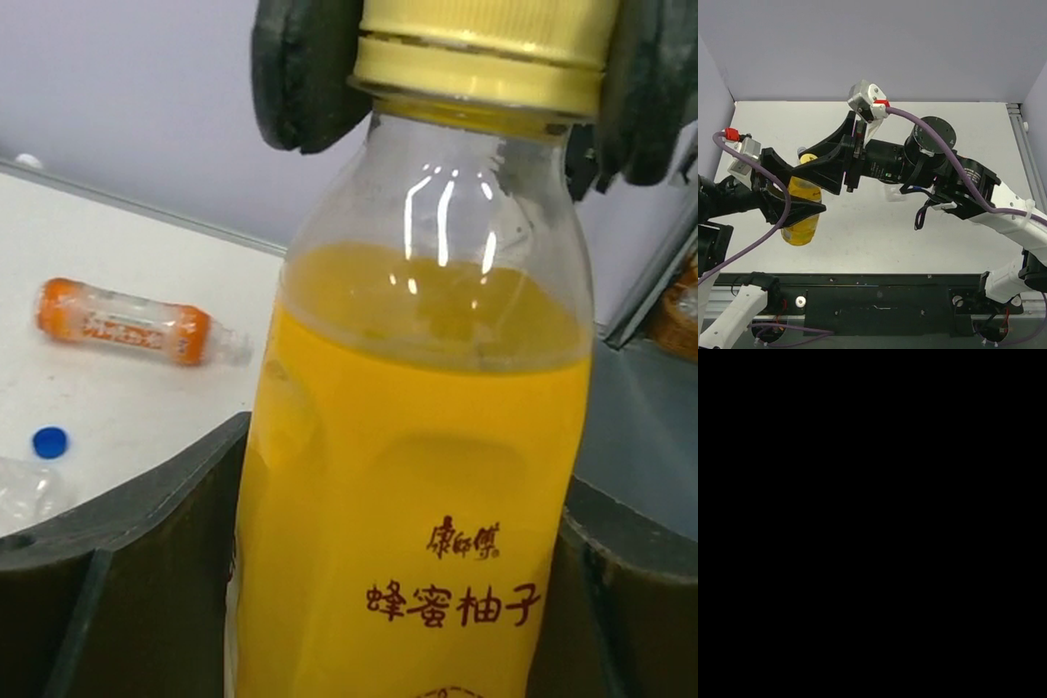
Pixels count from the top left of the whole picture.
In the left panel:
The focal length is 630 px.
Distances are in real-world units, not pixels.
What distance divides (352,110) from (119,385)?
660mm

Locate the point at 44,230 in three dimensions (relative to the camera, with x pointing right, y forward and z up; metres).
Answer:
(-0.394, 0.847, 0.154)

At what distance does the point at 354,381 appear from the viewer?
81 mm

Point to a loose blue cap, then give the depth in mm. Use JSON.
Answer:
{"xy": [48, 441], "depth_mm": 626}

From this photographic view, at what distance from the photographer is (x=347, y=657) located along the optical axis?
0.087 metres

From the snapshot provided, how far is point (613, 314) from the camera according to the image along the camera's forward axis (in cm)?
92.8

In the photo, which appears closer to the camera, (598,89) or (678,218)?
(598,89)

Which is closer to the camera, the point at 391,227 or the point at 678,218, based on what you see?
the point at 391,227

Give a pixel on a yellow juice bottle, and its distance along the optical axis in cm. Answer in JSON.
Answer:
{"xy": [425, 482], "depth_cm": 8.1}

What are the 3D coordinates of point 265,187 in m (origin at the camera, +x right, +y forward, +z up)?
(-0.119, 0.921, 0.233)

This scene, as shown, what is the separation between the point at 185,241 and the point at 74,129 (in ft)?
0.790

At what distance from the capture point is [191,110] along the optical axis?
0.873 meters

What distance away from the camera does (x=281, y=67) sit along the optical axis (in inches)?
2.66

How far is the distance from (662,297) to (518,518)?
91.9 cm

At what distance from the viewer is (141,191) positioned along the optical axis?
975 mm

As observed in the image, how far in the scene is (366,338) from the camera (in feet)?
0.265

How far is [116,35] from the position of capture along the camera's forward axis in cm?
83.1

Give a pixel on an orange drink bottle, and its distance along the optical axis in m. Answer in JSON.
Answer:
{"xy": [121, 322], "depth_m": 0.694}

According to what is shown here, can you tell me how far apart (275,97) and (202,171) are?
0.911 m

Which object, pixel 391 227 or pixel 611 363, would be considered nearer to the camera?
pixel 391 227
